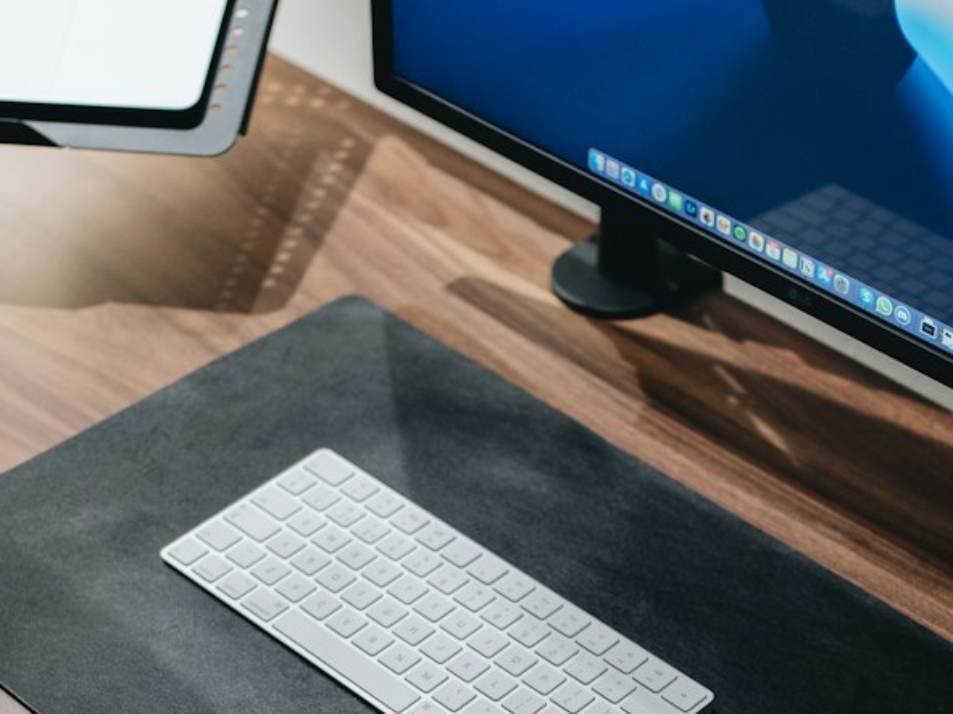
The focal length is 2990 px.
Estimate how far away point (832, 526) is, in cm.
159.6
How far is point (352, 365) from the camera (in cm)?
167.7
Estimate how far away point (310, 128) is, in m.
1.868
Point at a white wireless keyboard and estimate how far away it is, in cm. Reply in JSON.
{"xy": [439, 634], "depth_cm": 151.7}
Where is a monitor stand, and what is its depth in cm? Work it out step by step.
Position in the image: (629, 269)
Endpoints: (550, 269), (716, 269)
Size in pixels = 716 - 550 = 166 px
True size ~ 9.6 cm
Distance from the camera = focal length * true size / size in pixels = 2990 * 9.6 / 166 = 172.9 cm
